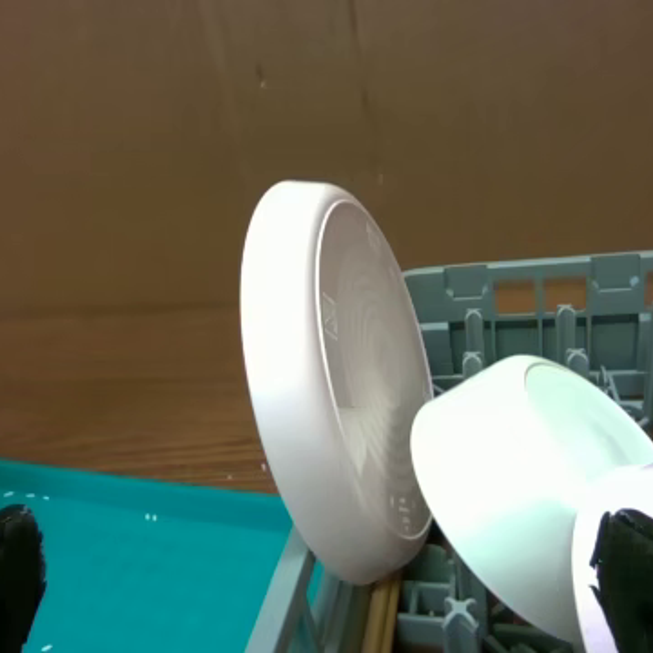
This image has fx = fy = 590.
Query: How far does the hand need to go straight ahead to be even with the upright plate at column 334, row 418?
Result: about 9.4 cm
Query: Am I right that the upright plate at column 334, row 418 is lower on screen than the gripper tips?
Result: no
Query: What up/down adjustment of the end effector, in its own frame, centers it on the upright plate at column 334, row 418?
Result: 3.9 cm down
